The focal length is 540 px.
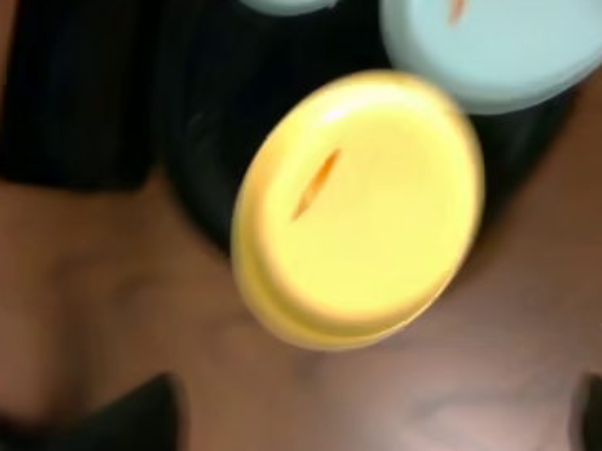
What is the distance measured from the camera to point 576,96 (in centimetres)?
31.3

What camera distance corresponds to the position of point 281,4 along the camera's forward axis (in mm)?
429

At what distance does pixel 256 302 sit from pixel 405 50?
20.5 cm

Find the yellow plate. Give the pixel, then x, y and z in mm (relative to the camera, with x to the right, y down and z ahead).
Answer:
(357, 209), at (41, -11, 385)

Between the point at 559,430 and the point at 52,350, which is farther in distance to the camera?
the point at 52,350

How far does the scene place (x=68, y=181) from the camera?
1.849ft

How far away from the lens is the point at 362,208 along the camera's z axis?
15.05 inches

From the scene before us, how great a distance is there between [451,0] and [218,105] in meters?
0.216

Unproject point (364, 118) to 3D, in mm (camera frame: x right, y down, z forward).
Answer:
(46, -77, 384)

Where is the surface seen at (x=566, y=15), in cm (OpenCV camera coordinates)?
(15.8, -12.6, 30.1)

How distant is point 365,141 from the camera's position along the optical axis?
0.385m

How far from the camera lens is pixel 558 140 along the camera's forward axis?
31.8cm

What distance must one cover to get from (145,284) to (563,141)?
0.370 metres

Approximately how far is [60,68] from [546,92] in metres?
0.492

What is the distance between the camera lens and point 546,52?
0.307 metres

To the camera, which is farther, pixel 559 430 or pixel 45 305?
pixel 45 305

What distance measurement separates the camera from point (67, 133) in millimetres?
572

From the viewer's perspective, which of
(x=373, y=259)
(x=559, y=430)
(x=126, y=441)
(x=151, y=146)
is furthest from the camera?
(x=151, y=146)
